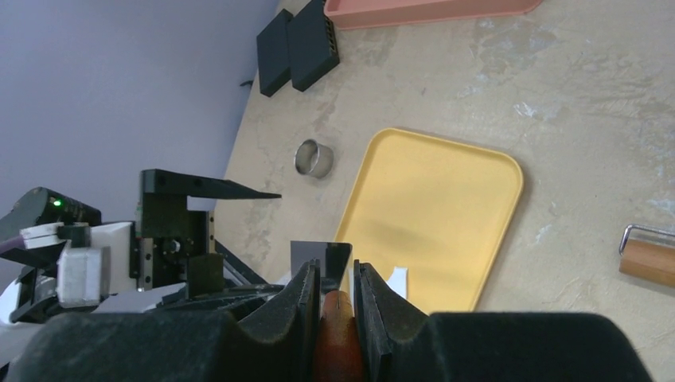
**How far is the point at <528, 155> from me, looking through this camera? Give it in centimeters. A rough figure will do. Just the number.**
36

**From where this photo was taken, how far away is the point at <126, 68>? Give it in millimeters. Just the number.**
653

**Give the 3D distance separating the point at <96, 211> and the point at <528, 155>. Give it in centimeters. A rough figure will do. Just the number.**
44

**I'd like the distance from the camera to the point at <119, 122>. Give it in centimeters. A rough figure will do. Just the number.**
67

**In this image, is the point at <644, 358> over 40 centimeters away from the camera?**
nope

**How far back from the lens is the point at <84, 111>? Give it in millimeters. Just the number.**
627

